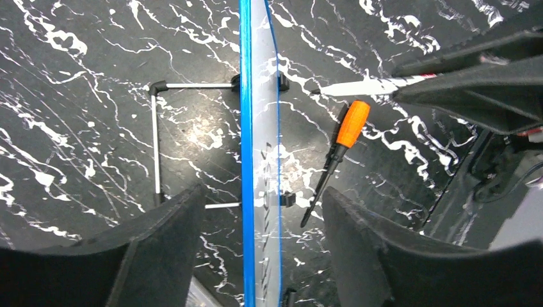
How far are the tips of the gripper jaws from the orange-handled screwdriver at (355, 118)? [cm] No need to be exact. 25 centimeters
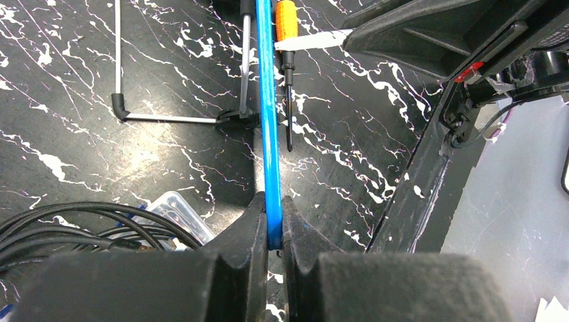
How far are the tips of the gripper jaws from the orange-handled screwdriver at (287, 23)? [cm] No need to be exact. 28 centimeters
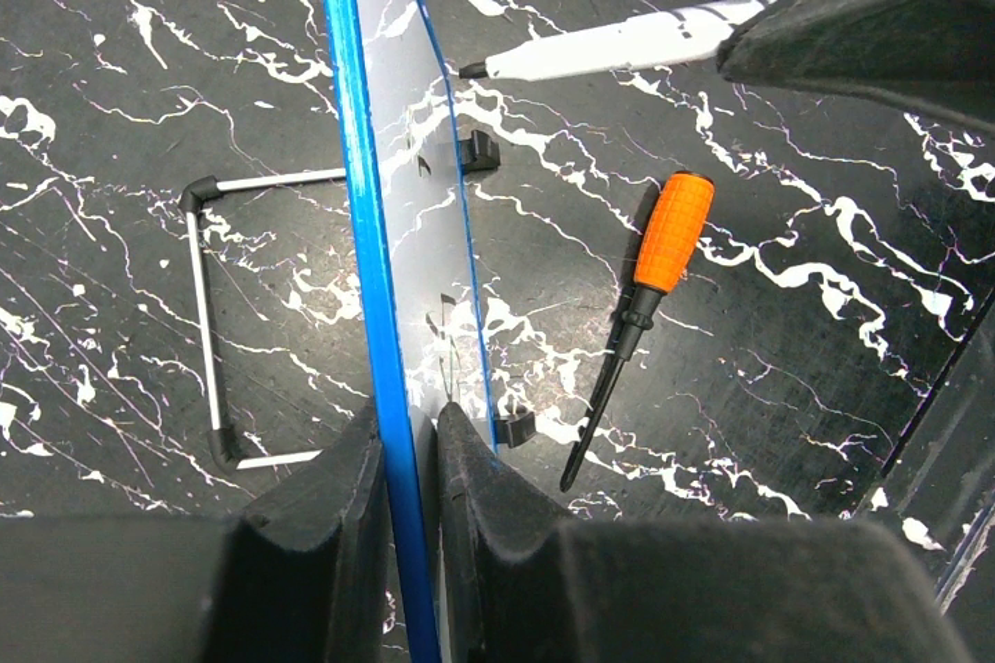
How far are the tips of the gripper jaws from the marker at (664, 37)? [cm] No need to be exact. 10 centimeters
